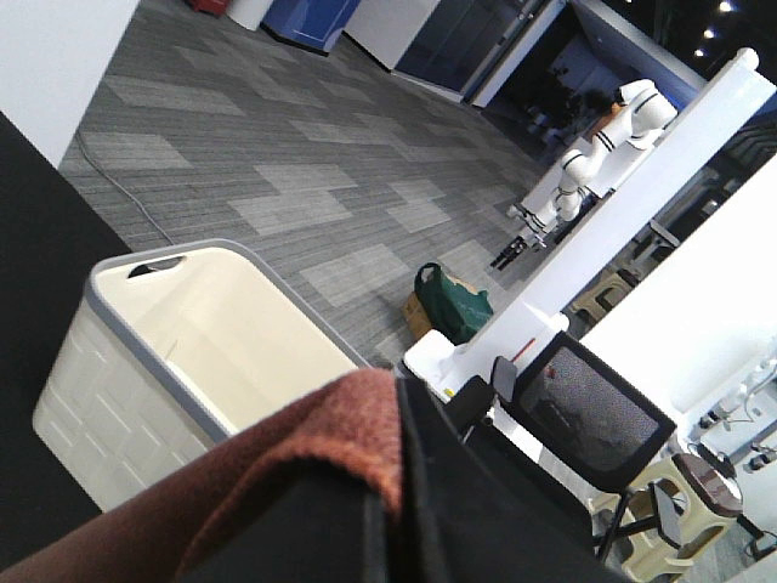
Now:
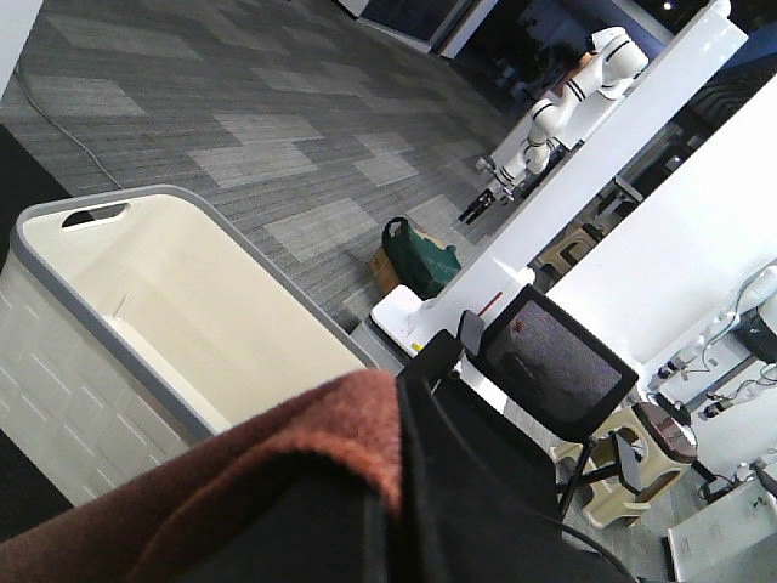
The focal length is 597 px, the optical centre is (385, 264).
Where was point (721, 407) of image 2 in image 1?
[767, 459]
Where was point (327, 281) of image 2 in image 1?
[360, 325]
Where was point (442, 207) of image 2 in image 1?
[474, 252]
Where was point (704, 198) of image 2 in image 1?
[741, 244]
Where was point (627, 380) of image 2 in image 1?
[664, 429]
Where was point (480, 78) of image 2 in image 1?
[511, 125]
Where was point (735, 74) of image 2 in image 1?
[769, 119]
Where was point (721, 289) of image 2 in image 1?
[762, 337]
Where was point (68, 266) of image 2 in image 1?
[130, 314]
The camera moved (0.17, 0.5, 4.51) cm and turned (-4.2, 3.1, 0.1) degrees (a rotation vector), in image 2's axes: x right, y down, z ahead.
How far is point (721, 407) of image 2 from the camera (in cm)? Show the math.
Same point in image 1: (767, 459)
Lens distortion: small
Corrected for the turn = (767, 459) rotated by (4.2, -3.1, -0.1) degrees = (716, 406)
Parallax in x = 716 - 721 = -5 px, too small to triangulate
Depth by eye: about 376.9 cm
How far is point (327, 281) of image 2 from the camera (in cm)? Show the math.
Same point in image 1: (360, 325)
Lens distortion: small
Corrected for the turn = (360, 325) rotated by (4.2, -3.1, -0.1) degrees = (328, 281)
Parallax in x = 328 - 327 = 1 px, too small to triangulate
Depth by eye: about 271.5 cm
